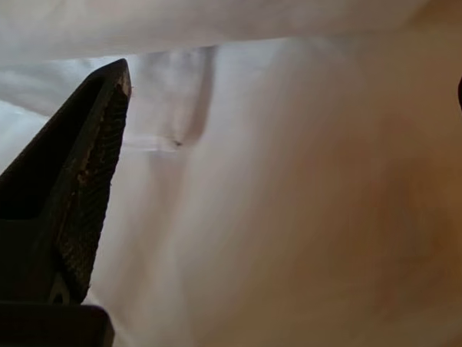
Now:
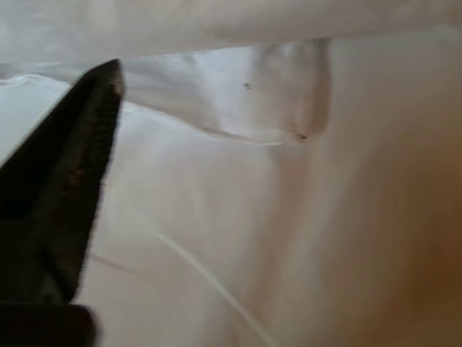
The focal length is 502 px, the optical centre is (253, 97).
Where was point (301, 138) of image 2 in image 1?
[177, 145]
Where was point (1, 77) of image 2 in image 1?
out of view
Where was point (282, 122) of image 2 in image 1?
[160, 128]
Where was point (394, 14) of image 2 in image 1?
[262, 27]
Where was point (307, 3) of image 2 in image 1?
[174, 16]
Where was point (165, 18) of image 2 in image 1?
[36, 28]
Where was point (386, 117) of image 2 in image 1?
[258, 124]
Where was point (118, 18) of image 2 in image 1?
out of view
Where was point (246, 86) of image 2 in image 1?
hidden
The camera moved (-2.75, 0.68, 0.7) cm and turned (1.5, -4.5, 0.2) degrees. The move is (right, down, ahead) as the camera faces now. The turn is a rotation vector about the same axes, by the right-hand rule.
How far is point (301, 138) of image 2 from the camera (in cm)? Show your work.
Same point in image 1: (177, 145)
Lens distortion: small
Without the rotation = (177, 145) rotated by (-1.5, 4.5, -0.2) degrees = (217, 158)
Disparity in x = 217 - 301 = -84 px
Pixels from centre = 217 - 253 = -36 px
Depth = (focal length × move right - pixels from centre × move ahead) / disparity = (502 × (-2.75) - (-36) × 0.7) / (-84) = (-1380.5 - (-25.2)) / (-84) = -1355.3 / (-84) = 16.1 cm
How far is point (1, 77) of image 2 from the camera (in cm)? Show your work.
Same point in image 1: out of view, so can't triangulate
Depth ≈ 20.8 cm
